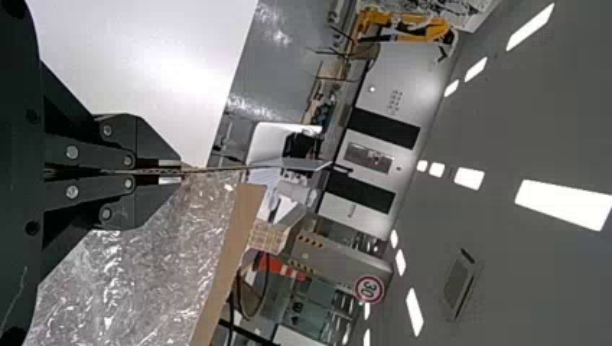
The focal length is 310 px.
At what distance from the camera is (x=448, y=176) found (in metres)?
6.231

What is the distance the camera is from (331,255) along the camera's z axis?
26.641ft

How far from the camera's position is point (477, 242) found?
3898 mm

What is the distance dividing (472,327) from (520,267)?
90.0 centimetres

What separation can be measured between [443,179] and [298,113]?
3.836 m

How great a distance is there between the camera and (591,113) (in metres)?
2.676

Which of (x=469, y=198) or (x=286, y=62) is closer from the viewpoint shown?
(x=286, y=62)

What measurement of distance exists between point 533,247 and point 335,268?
18.916 feet

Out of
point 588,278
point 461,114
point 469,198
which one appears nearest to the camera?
point 588,278

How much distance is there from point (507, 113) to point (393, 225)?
6499 mm

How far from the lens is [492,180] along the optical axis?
413.1 centimetres

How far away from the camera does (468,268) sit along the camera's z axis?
12.413ft

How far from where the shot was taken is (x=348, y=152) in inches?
420.99

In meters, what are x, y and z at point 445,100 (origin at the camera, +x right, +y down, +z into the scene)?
(4.186, -2.168, 9.379)

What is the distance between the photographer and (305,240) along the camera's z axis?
828.7 cm

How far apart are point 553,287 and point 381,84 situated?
28.663 feet

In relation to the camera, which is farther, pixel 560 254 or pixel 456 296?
pixel 456 296

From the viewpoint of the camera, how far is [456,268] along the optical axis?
161.59 inches

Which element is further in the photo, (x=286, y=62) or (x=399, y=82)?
(x=399, y=82)

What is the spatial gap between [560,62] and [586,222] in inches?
86.61

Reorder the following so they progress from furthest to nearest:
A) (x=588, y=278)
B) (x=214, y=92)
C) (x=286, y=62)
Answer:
(x=286, y=62), (x=588, y=278), (x=214, y=92)

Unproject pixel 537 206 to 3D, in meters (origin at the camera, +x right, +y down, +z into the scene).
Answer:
(2.135, 0.324, 2.857)

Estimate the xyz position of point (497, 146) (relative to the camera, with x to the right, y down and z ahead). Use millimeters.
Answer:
(2710, -364, 4407)
